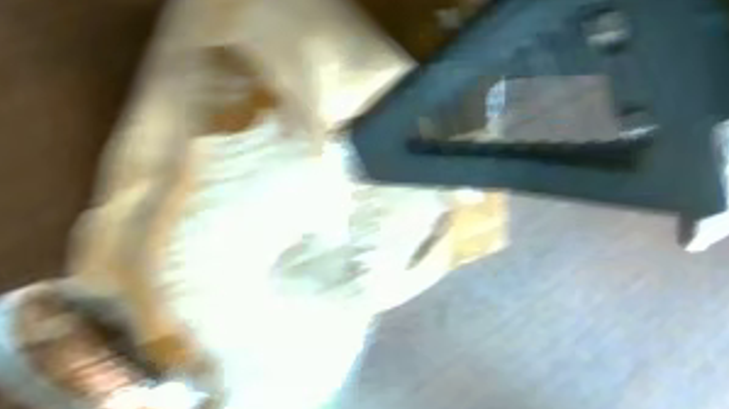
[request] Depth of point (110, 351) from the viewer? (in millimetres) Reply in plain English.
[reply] From the viewpoint of this photo, point (110, 351) is 188 mm away.
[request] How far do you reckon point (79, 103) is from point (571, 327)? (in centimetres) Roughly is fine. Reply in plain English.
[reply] Point (79, 103) and point (571, 327) sit about 24 cm from each other.
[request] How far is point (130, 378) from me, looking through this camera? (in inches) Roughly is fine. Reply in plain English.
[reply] Seen from the camera, point (130, 378) lies at a depth of 7 in.
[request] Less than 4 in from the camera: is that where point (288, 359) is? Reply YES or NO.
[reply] NO.
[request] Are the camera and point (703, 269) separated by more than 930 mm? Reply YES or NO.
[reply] NO.
